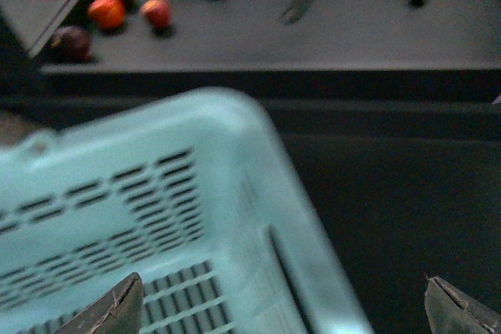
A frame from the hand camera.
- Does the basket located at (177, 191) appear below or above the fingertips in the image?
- above
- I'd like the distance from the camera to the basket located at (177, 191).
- 26.2 centimetres
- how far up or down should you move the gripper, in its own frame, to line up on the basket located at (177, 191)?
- 4.9 centimetres down
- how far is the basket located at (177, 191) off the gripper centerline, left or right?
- 6.7 centimetres to the left
